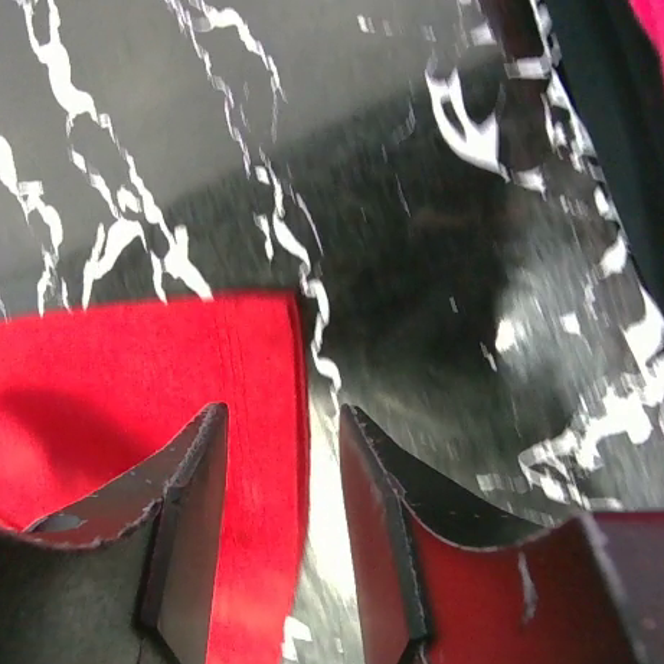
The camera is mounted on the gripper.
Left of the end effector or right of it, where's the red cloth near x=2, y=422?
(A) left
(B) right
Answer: A
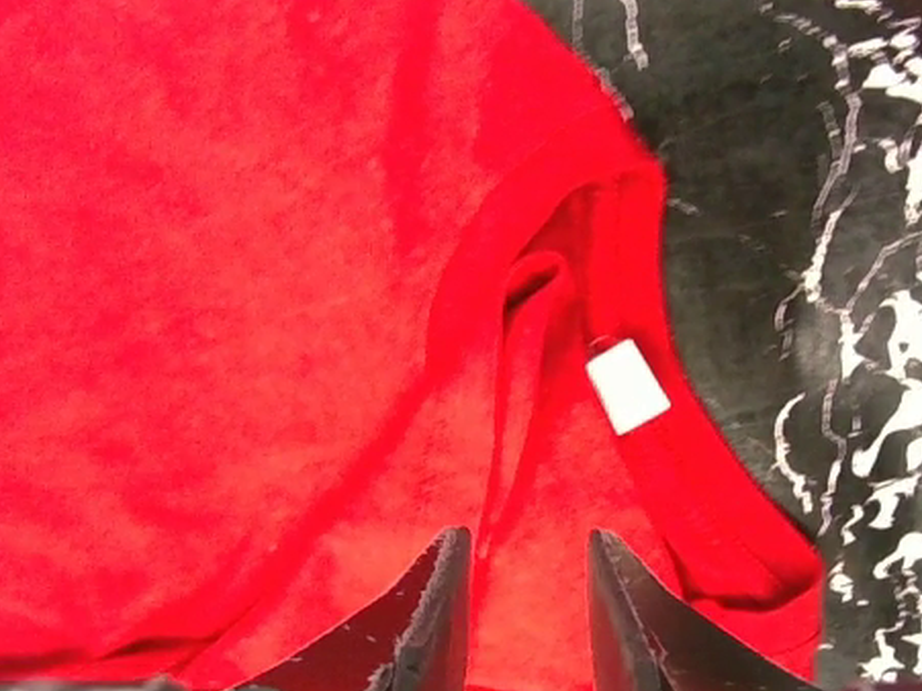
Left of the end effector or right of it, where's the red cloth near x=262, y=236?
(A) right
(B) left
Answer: B
